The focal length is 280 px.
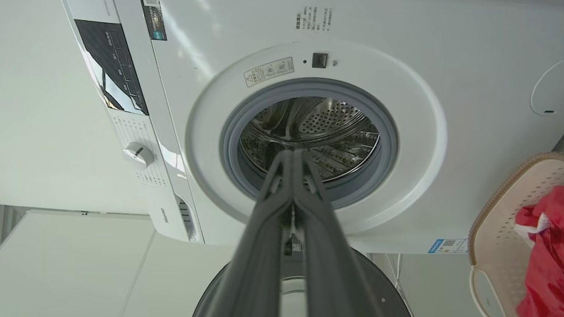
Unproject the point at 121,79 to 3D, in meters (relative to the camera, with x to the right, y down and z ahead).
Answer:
(-0.257, -0.126, 0.440)

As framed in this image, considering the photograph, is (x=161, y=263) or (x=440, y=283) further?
(x=161, y=263)

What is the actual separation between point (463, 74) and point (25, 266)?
6.436 ft

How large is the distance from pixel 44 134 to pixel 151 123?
1.13 m

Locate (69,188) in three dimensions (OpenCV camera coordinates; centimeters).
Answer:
(-114.1, 16.2, 150.0)

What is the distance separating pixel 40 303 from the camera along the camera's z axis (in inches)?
48.67

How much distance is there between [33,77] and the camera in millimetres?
1046

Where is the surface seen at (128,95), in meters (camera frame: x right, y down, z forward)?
(-0.254, -0.105, 0.458)

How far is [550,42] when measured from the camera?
36.0 cm

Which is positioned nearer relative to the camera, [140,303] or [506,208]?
[506,208]

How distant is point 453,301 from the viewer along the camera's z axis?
84.7cm

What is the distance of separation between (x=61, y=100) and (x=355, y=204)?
3.976ft

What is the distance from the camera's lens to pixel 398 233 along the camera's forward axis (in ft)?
2.19

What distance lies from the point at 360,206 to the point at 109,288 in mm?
1248

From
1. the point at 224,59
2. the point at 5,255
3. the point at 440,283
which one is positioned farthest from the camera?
the point at 5,255

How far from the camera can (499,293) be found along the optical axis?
49.6 centimetres

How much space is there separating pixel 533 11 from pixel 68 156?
1686 millimetres

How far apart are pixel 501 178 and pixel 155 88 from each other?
26.01 inches

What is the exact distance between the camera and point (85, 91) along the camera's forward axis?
108.2 centimetres

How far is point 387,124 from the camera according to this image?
478 millimetres

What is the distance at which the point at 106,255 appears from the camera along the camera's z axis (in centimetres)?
143.1

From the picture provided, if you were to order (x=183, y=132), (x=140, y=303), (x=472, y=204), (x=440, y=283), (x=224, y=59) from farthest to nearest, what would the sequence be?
(x=140, y=303) > (x=440, y=283) > (x=472, y=204) > (x=183, y=132) > (x=224, y=59)

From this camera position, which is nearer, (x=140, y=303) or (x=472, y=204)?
(x=472, y=204)
